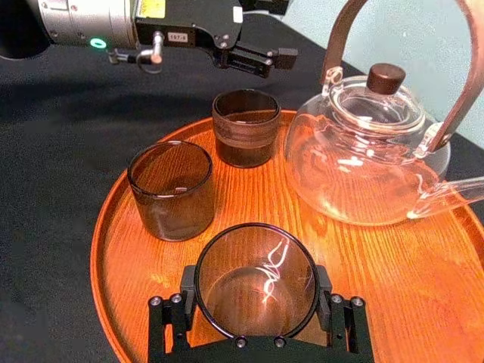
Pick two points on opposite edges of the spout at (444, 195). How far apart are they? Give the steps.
Real span ≈ 2.1 cm
Edge pixels: (441, 183), (449, 209)
Span in the image = √((449 − 441)² + (209 − 183)²) = 27 px
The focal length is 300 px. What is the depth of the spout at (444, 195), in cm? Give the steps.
Depth = focal length × real span ÷ span in the image = 300 × 2.1 ÷ 27 = 23.3 cm
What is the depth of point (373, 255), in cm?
25.1
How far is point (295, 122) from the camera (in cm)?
28.1
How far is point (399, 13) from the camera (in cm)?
42.8
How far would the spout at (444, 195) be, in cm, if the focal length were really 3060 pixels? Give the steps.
Depth = focal length × real span ÷ span in the image = 3060 × 2.1 ÷ 27 = 238.0 cm
